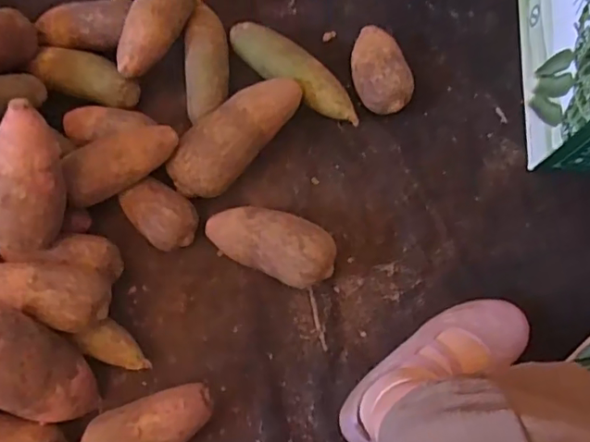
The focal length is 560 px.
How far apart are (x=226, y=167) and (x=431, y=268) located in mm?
277

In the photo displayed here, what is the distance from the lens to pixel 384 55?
69.6 centimetres

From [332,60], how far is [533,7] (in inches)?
10.54

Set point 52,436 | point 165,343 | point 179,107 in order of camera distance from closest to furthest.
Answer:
point 52,436 < point 165,343 < point 179,107

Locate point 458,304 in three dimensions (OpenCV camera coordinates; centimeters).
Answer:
(19.0, 9.7, 64.4)

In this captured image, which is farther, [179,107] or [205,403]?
[179,107]

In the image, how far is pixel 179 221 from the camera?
64.3cm

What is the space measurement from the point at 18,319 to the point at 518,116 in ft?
2.10

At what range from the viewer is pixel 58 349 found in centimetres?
57.0

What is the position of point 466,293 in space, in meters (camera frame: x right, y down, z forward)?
(0.208, 0.088, 0.674)

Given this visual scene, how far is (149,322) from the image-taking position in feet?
2.18

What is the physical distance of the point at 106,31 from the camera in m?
0.72

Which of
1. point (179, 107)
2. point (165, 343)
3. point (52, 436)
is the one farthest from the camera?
point (179, 107)

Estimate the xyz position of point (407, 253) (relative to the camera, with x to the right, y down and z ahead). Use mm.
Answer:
(139, 41, 684)

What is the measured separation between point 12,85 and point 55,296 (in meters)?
0.26

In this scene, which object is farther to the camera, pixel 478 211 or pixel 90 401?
pixel 478 211

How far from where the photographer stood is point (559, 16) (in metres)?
0.64

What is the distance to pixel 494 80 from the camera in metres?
0.74

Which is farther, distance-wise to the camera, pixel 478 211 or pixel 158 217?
pixel 478 211

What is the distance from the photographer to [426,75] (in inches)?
29.26

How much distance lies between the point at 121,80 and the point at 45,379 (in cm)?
36.4

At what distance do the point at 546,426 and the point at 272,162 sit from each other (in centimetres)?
51.2

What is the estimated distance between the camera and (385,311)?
665 millimetres
